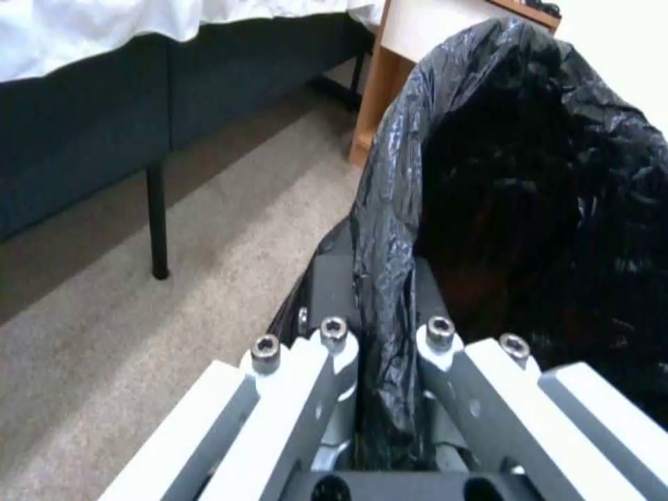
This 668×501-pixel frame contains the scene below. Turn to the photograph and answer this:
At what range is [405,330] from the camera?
94mm

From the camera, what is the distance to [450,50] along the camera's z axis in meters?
0.141

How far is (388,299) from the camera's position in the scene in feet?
0.319

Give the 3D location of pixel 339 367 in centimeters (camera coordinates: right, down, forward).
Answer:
(0.2, 2.3, 8.7)

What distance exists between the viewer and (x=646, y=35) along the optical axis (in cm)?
97.9

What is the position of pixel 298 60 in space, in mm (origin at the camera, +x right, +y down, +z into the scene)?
(-75, -316, 754)

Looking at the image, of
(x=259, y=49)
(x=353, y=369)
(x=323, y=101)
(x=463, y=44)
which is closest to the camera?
(x=353, y=369)

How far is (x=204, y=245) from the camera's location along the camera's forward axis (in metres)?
0.679

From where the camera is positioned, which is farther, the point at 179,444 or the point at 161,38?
the point at 161,38

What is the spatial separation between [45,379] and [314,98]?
1101 millimetres

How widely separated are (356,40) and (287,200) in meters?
0.487

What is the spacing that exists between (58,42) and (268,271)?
460mm

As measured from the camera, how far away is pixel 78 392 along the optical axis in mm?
453

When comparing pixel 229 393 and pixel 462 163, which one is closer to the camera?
pixel 229 393

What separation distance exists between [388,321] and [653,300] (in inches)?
7.05

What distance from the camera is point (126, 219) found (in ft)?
2.184

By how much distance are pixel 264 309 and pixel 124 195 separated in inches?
14.26

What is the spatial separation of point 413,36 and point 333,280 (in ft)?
2.915

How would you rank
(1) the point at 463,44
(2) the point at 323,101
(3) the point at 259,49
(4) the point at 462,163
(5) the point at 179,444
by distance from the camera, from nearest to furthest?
(5) the point at 179,444 → (1) the point at 463,44 → (4) the point at 462,163 → (3) the point at 259,49 → (2) the point at 323,101

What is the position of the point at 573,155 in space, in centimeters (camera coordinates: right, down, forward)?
(12.9, -3.8, 18.0)

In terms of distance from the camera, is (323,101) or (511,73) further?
(323,101)

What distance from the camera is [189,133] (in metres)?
0.516

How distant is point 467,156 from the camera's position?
0.179 m
